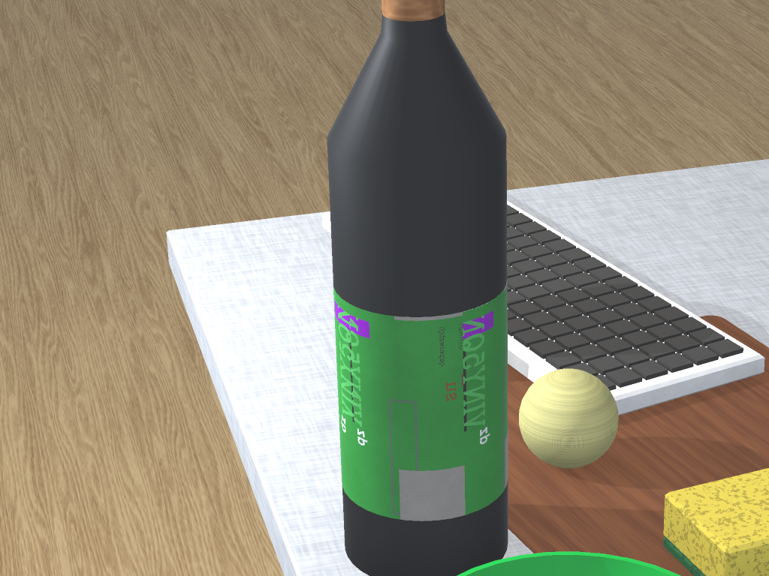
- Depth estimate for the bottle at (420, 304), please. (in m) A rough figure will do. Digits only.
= 0.95
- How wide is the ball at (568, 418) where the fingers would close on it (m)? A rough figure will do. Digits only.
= 0.06
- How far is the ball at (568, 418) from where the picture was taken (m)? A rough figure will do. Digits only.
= 1.09
